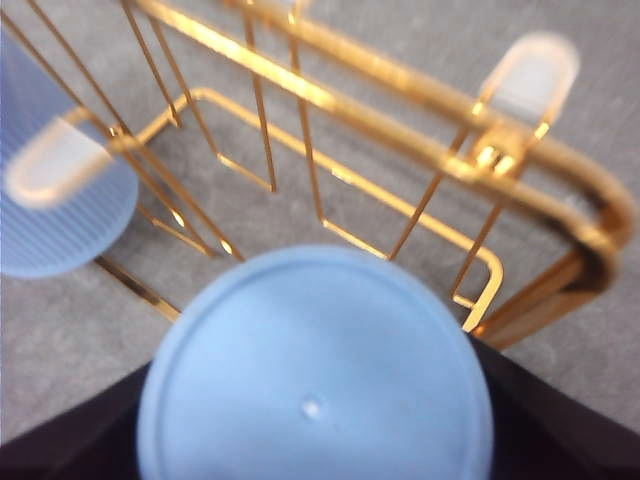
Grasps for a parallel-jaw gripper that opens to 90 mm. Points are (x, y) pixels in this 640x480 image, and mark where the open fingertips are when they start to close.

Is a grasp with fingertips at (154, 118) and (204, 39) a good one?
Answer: Yes

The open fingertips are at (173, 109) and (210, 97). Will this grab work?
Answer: Yes

